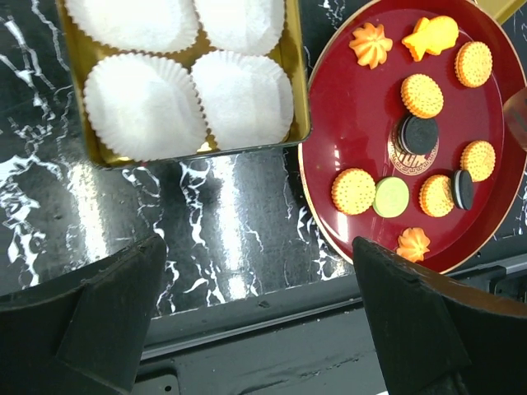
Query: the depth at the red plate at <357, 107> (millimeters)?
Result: The depth is 330 mm.
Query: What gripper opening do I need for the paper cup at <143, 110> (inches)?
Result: Around 3.2 in across.
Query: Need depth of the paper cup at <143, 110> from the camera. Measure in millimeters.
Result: Estimated at 264 mm.
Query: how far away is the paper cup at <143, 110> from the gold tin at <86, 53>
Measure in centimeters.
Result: About 5.5 cm apart.
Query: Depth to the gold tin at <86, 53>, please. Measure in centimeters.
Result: About 23.2 cm.
